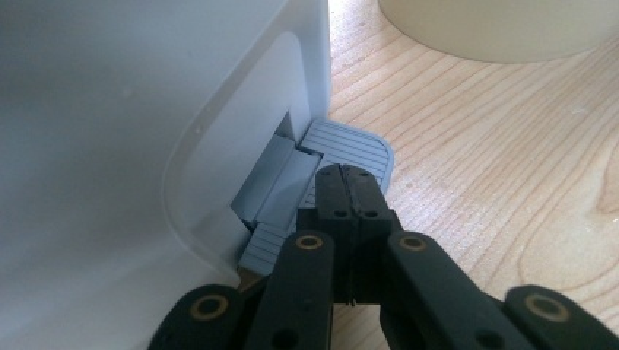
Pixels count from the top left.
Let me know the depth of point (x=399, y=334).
Maybe 6.5 centimeters.
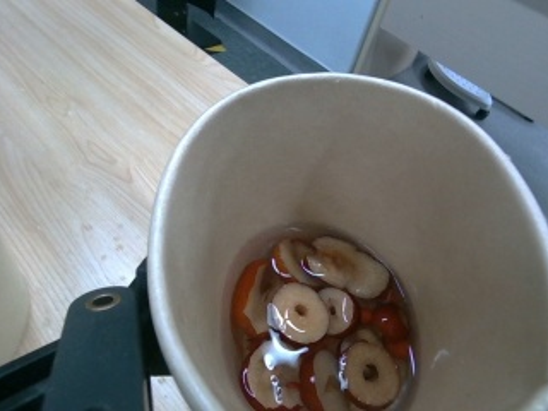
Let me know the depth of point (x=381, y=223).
Maybe 12.6 centimeters.
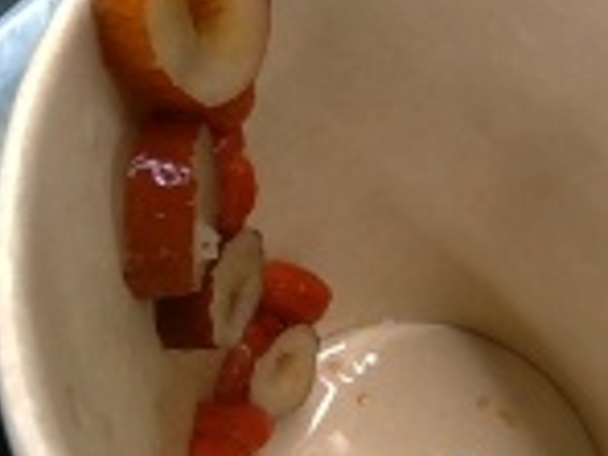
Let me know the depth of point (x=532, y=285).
Maybe 15.4 centimeters.
